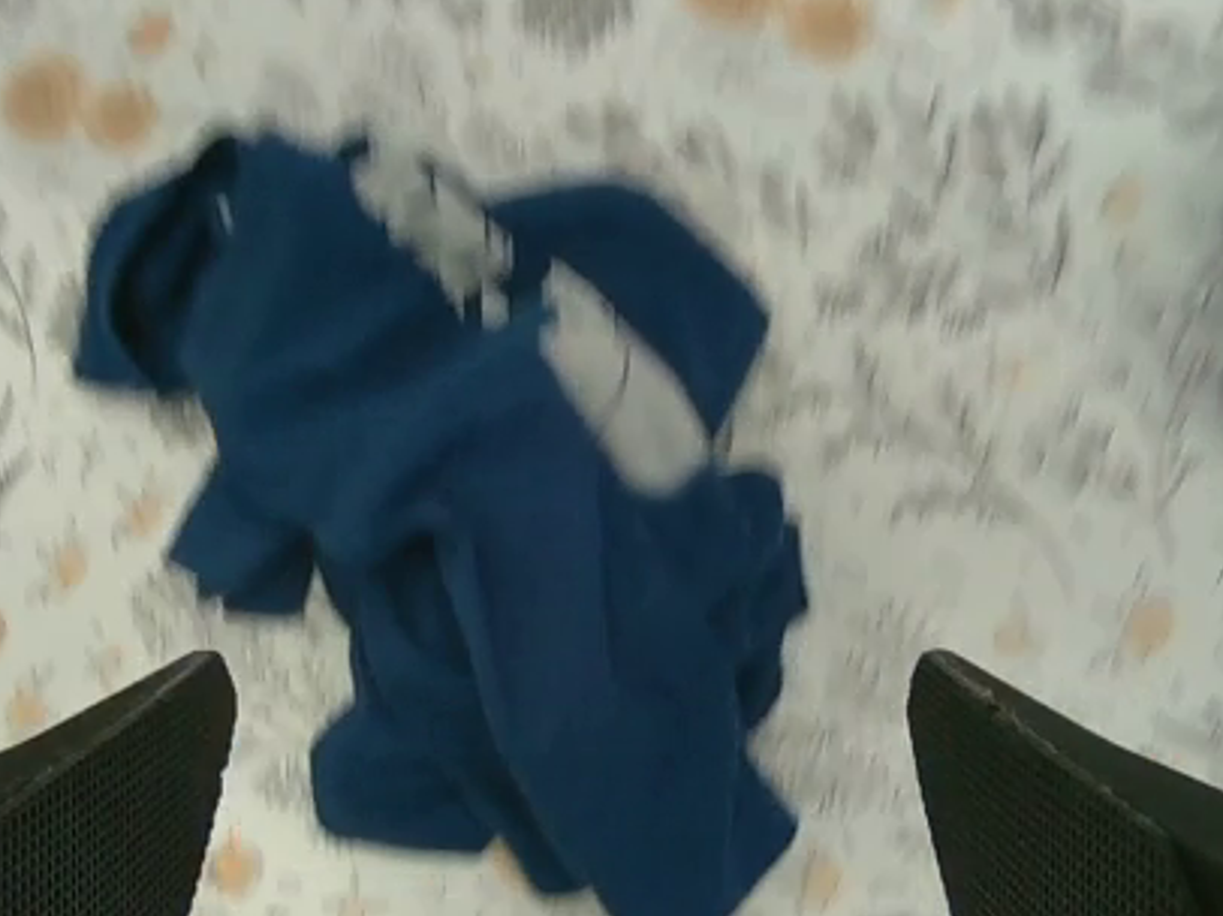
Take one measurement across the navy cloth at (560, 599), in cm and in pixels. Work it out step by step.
Real size ~ 26.8 cm
Endpoints: (306, 148), (733, 907)
Size in pixels = sqrt((733 - 306)**2 + (907 - 148)**2) = 871 px
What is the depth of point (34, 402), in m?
0.467
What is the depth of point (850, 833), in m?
0.379
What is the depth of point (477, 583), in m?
0.328
